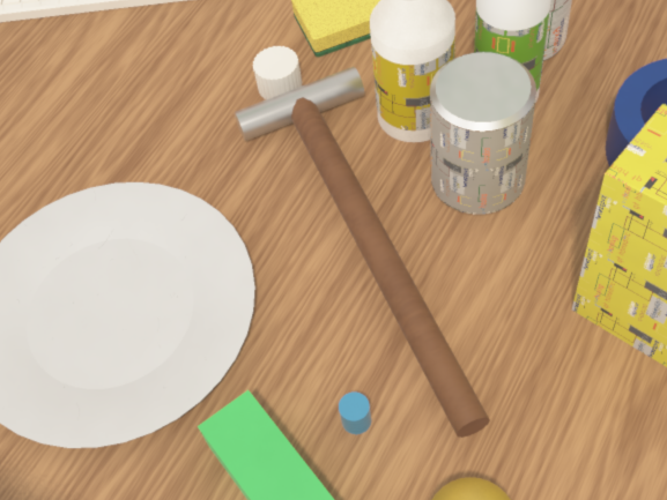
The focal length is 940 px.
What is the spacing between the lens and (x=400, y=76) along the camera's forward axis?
0.722 metres

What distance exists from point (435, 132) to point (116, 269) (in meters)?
0.272

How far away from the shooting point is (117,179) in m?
0.795

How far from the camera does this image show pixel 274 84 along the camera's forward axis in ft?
2.644

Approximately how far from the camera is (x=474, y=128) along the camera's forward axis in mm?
651

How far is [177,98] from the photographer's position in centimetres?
83.9

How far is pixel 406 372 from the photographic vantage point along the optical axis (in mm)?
674

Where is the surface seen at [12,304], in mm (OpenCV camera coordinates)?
(-252, 43, 727)

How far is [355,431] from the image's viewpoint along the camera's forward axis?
647 mm

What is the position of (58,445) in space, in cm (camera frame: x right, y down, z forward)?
(-19.4, 13.8, 65.3)

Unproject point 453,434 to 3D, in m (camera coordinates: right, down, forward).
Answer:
(0.082, 0.126, 0.646)

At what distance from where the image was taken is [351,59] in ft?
2.768

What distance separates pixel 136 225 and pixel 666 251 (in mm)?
406

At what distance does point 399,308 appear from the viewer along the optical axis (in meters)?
0.677

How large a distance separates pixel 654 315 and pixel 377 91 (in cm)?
28.3

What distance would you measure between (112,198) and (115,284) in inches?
3.14
